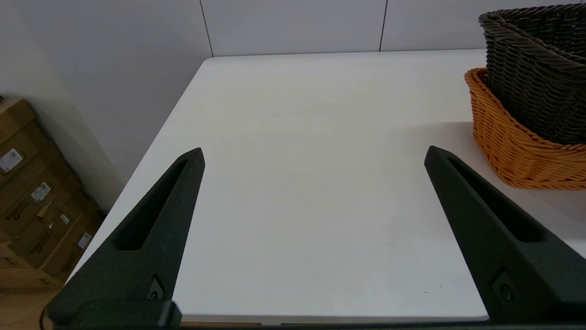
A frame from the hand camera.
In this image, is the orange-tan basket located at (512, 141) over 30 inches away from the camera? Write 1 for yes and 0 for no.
0
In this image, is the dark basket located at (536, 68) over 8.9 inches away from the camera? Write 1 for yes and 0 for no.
1
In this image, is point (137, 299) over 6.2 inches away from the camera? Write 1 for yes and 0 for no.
0
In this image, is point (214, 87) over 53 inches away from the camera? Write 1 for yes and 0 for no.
0
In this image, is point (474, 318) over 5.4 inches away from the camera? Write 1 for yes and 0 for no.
1
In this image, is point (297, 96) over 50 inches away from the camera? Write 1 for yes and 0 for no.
0
